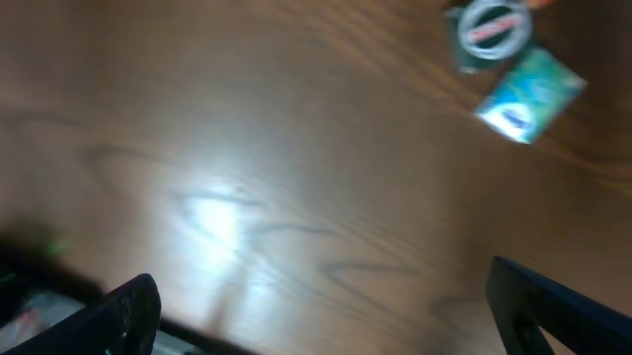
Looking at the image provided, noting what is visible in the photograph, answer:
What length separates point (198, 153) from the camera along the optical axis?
0.356 meters

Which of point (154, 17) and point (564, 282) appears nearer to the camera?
point (154, 17)

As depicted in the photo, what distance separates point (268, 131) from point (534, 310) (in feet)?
0.986

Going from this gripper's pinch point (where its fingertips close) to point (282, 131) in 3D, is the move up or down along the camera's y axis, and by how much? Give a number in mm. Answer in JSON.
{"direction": "up", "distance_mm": 83}

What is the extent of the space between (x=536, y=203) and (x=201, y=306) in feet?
1.362

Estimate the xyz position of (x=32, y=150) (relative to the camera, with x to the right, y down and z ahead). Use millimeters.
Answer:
(-323, -29, 364)

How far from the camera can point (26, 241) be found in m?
0.394

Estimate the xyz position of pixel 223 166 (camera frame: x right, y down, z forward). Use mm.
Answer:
(-100, -11, 358)

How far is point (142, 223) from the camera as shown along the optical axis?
38.0 cm

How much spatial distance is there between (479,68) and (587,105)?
0.131m

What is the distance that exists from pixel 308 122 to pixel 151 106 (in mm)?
171

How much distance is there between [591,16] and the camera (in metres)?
0.305

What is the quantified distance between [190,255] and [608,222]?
482mm

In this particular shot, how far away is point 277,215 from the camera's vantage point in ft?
1.213

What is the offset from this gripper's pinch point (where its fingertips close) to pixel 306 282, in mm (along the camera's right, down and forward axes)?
(-8, 95, 295)

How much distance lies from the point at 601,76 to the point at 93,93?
1.731 feet

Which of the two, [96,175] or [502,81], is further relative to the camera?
[96,175]

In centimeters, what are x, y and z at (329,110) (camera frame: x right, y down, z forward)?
(1.7, -6.9, 33.8)

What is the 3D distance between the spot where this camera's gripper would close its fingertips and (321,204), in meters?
0.269

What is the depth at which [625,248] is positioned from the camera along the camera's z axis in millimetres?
360

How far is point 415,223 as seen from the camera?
36.5cm

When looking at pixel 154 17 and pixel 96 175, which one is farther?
pixel 96 175

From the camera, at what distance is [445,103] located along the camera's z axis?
33.0 cm

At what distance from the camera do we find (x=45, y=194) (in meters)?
0.377

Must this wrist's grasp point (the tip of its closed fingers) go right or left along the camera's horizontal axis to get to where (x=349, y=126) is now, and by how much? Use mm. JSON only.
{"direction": "right", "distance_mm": 38}
